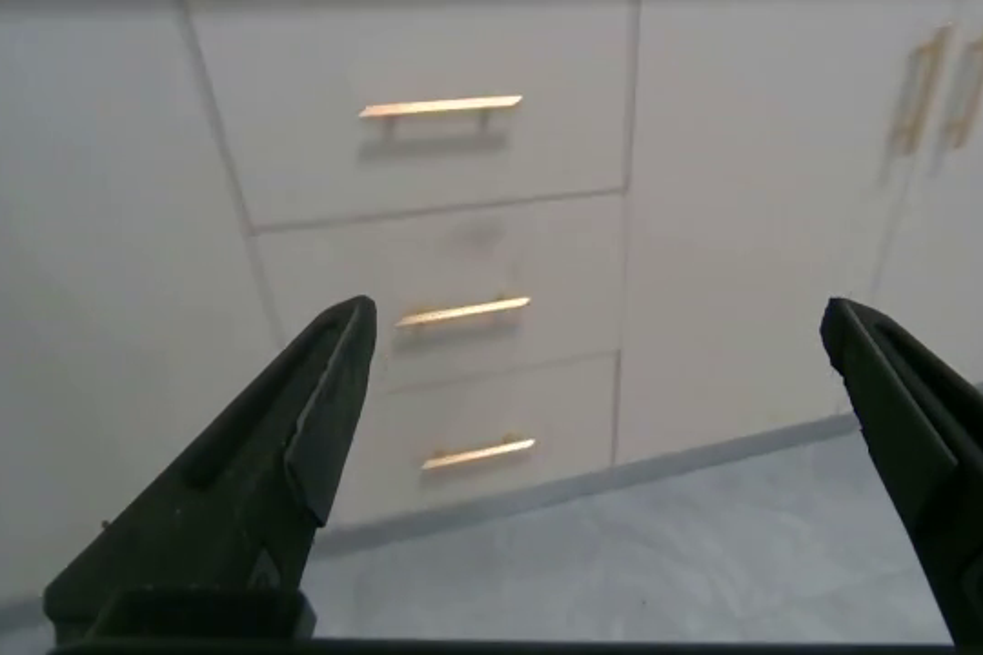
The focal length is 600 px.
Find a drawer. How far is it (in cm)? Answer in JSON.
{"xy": [310, 60], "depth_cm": 51.5}
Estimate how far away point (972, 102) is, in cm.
76.4
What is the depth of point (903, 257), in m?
0.884
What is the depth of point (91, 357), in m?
0.599
